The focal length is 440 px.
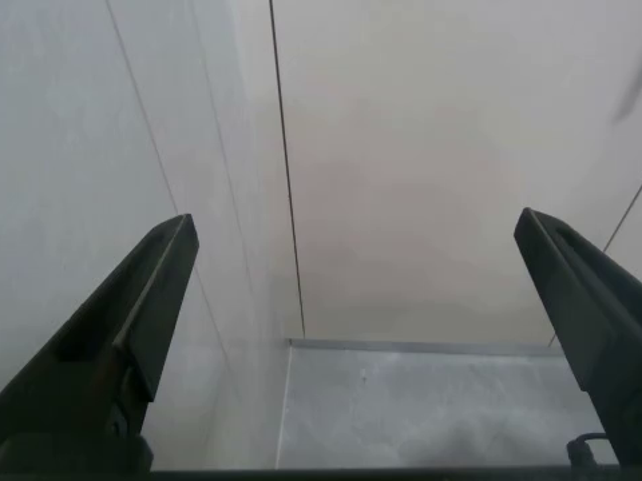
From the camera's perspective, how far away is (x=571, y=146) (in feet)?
1.911

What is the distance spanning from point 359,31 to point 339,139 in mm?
140

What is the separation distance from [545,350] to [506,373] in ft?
0.336

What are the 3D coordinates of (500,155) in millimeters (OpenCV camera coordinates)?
(246, -116, 596)

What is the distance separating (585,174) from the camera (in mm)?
611

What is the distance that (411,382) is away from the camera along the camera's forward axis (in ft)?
2.549

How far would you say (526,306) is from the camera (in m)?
0.826

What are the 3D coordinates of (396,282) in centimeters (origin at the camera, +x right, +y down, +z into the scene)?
(13.6, 7.6, 78.9)

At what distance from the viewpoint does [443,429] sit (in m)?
0.725

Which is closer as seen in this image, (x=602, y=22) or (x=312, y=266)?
(x=602, y=22)

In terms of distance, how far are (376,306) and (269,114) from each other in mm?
438

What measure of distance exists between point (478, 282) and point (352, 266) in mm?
229

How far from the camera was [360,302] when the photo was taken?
2.753 feet

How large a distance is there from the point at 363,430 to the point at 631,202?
549mm

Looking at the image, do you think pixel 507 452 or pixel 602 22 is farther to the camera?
pixel 507 452

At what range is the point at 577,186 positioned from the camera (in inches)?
24.65

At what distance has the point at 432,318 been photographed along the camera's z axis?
34.01 inches

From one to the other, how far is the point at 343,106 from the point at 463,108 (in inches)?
5.99

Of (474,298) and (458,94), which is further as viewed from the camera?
(474,298)

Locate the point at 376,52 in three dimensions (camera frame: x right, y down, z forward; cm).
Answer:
(6.4, -21.8, 50.9)

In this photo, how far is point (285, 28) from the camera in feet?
1.611
